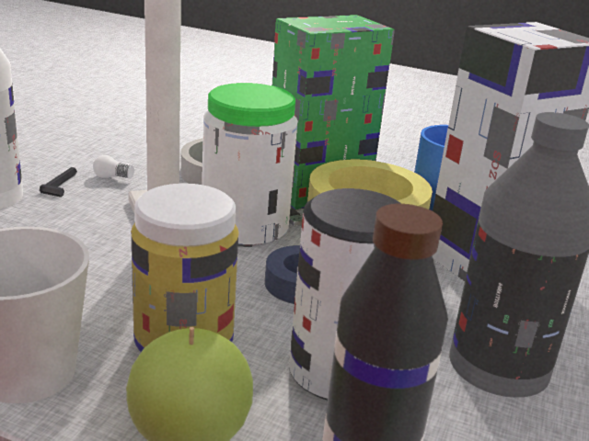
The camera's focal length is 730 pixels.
Depth-wise, of the bottle @ (x=389, y=333) and the hex key @ (x=57, y=182), the nearer is the bottle.
In this image, the depth of the jar @ (x=183, y=262) is roughly 44 cm.
The distance separating the jar @ (x=183, y=262) and the bottle @ (x=389, y=333) is roughly 15 cm.
When pixel (x=419, y=62) and pixel (x=202, y=260) are compared by camera distance, the farther is pixel (x=419, y=62).
The z-distance from the camera to pixel (x=549, y=201) is 42 cm.
